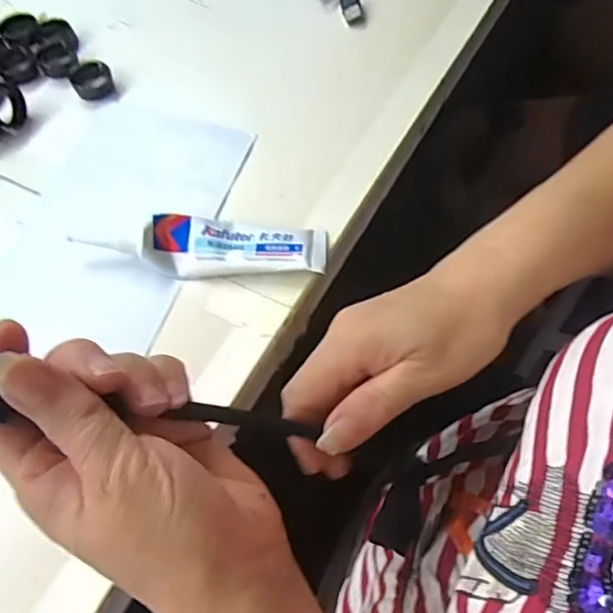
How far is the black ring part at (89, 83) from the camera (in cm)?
41.7
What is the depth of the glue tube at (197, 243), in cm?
34.8
